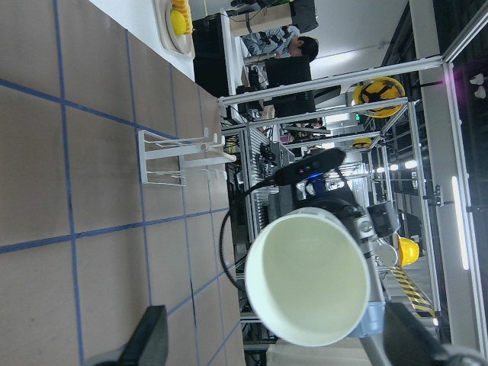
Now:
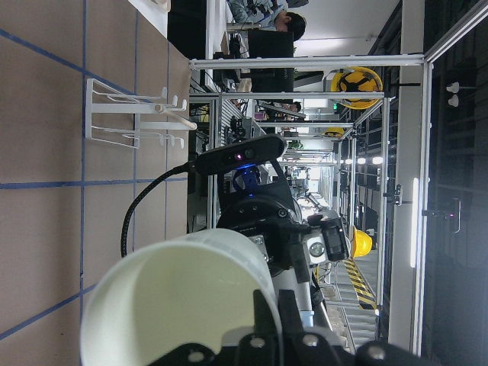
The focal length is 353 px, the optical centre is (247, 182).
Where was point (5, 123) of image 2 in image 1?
[82, 179]
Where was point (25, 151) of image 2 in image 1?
[98, 201]
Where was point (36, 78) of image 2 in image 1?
[100, 137]
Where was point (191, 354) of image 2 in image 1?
on the gripper
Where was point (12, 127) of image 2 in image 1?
[87, 182]
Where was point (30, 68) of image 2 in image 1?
[95, 130]
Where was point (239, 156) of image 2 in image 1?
moved
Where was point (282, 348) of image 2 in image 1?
on the gripper
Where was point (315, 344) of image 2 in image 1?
on the gripper
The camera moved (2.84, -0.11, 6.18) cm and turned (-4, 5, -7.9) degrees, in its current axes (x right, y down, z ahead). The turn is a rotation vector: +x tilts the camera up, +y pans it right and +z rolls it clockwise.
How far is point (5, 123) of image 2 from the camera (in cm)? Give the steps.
In image 1: (82, 179)
Lens distortion: small
With the camera's turn undone = (82, 179) rotated by (4, -5, 7.9) degrees = (46, 128)
Parallax in x = 46 − 5 = 41 px
Pixels from centre = 46 − 247 = -201 px
Depth = (focal length × move right − pixels from centre × move ahead) ÷ parallax = (353 × 2.84 − (-201) × 6.18) ÷ 41 = (1002.52 − (-1242.18)) ÷ 41 = 2244.7 ÷ 41 = 54.7 cm
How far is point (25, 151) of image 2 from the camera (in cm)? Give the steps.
In image 1: (98, 201)
Lens distortion: small
With the camera's turn undone = (98, 201) rotated by (4, -5, 7.9) degrees = (61, 153)
Parallax in x = 61 − 25 = 36 px
Pixels from centre = 61 − 247 = -186 px
Depth = (focal length × move right − pixels from centre × move ahead) ÷ parallax = (353 × 2.84 − (-186) × 6.18) ÷ 36 = (1002.52 − (-1149.48)) ÷ 36 = 2152 ÷ 36 = 59.8 cm
